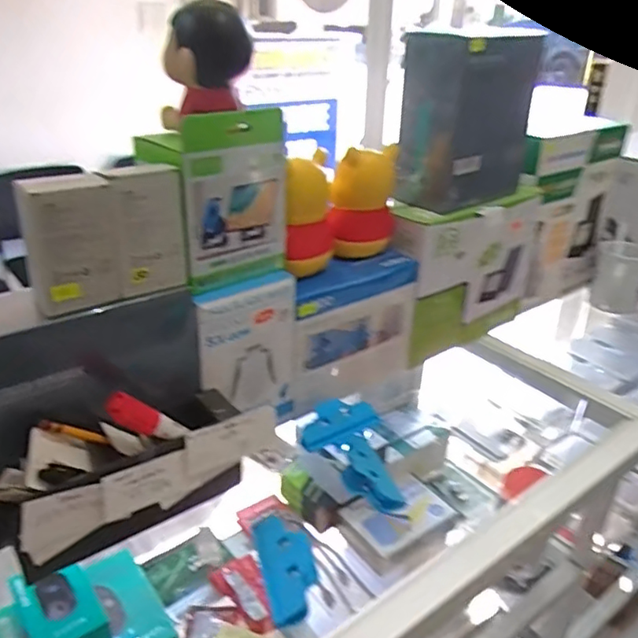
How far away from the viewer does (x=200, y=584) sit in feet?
2.528

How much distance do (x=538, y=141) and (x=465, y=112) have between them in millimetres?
183

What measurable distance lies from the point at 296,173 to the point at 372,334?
0.222 m

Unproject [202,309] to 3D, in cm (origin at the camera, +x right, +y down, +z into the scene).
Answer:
(-10.7, -0.9, 54.2)

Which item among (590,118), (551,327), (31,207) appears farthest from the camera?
(551,327)

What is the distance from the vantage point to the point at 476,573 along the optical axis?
0.504 metres

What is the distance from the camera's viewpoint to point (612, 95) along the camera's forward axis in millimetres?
1466

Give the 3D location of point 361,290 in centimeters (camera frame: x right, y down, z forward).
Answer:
(4.9, -3.3, 68.2)

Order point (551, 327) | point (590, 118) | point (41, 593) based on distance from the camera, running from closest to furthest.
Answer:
point (41, 593) → point (590, 118) → point (551, 327)

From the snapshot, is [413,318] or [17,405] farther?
[413,318]

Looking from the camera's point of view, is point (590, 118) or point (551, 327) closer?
point (590, 118)

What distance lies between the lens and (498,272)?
812 mm

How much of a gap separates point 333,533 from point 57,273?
0.832m

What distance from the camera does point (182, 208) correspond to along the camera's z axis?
1.670ft

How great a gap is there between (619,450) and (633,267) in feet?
1.266

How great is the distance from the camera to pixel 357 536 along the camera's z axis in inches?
32.61

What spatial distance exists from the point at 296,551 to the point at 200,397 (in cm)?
16.8

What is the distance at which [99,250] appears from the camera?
1.551ft

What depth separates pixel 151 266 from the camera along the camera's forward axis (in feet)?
1.666

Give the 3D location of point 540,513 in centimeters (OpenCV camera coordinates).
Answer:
(20.9, 18.3, 55.8)

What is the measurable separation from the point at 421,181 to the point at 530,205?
175mm

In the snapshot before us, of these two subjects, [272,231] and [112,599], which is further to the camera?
[112,599]

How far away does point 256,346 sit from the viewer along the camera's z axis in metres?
0.600
